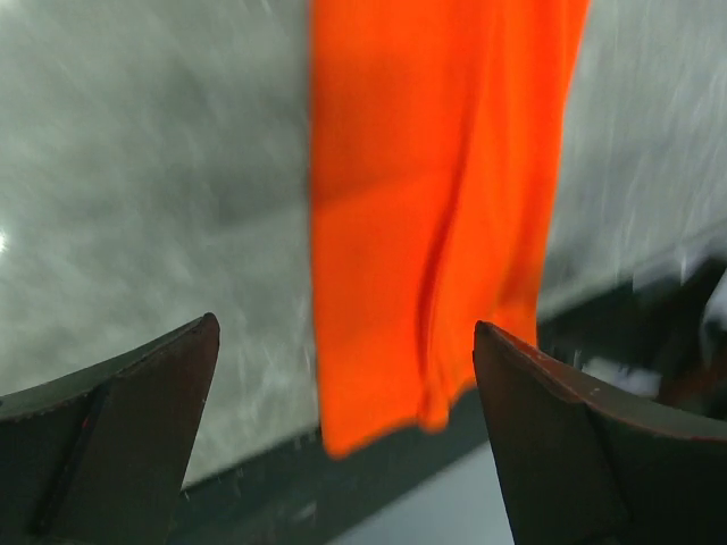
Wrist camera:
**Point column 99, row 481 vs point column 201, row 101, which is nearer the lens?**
point column 99, row 481

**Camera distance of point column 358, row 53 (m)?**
0.224 m

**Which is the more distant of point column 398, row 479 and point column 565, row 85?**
point column 398, row 479

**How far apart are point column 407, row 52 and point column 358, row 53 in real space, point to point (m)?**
0.030 m

